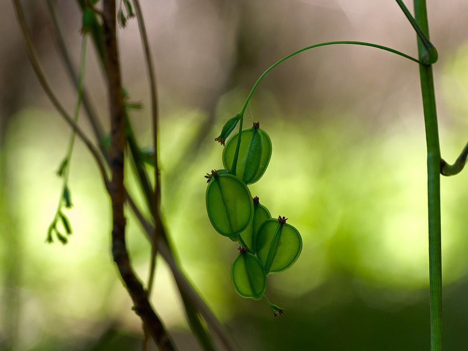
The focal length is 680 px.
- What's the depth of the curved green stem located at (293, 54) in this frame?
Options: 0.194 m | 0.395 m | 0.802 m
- 0.194 m
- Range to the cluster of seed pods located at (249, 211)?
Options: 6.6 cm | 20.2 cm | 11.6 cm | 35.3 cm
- 20.2 cm
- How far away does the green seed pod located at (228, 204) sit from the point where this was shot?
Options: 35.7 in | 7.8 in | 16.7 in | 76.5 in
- 7.8 in
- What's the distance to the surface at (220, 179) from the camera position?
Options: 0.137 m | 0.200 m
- 0.200 m
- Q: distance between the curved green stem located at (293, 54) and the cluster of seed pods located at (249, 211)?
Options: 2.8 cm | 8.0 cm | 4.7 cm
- 4.7 cm
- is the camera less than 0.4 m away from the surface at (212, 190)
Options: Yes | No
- Yes
